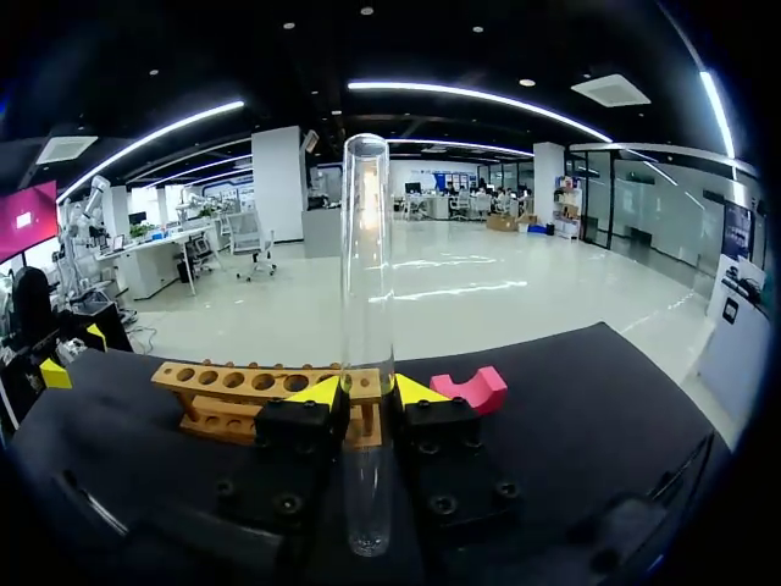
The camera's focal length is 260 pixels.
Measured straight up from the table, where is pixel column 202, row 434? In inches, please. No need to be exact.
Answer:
0 inches
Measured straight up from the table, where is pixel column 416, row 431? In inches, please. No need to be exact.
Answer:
6 inches
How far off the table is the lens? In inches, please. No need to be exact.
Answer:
9 inches
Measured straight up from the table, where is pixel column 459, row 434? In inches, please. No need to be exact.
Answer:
6 inches
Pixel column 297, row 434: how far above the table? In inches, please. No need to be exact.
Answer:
6 inches
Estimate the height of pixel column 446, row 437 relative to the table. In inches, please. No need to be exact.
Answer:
6 inches
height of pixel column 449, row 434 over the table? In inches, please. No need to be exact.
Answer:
6 inches
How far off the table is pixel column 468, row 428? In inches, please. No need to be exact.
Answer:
6 inches
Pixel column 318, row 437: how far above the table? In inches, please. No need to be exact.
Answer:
6 inches
